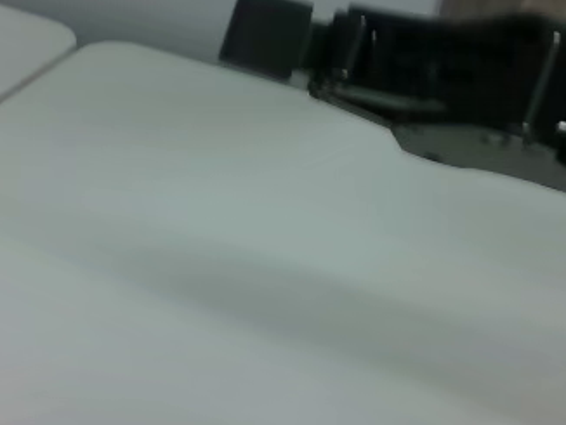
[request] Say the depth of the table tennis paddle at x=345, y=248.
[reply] I can't spot any table tennis paddle.
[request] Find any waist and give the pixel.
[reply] The camera can't see the waist from here.
[request] nearer the camera? the point at x=54, y=7 or the white table at x=155, y=382
[reply] the white table at x=155, y=382
